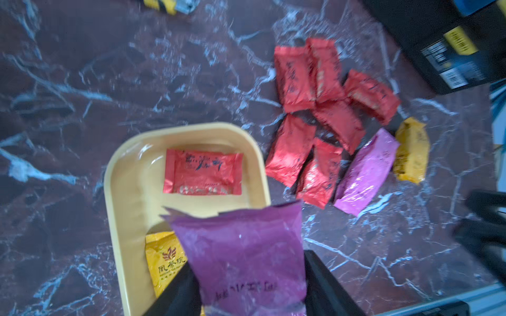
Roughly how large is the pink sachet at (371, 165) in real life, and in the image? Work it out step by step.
True span ≈ 14.3 cm
Edge pixels: (344, 211), (390, 134)
Span in pixels = √((390 - 344)² + (211 - 134)²) = 90 px
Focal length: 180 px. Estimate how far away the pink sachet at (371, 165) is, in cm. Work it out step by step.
Depth = focal length · true span / span in pixels = 180 · 14.3 / 90 = 28.6 cm
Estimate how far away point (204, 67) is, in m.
0.266
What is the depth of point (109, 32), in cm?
23.7
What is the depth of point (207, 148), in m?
0.252
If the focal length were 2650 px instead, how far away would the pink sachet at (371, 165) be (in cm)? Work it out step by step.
Depth = focal length · true span / span in pixels = 2650 · 14.3 / 90 = 421.1 cm
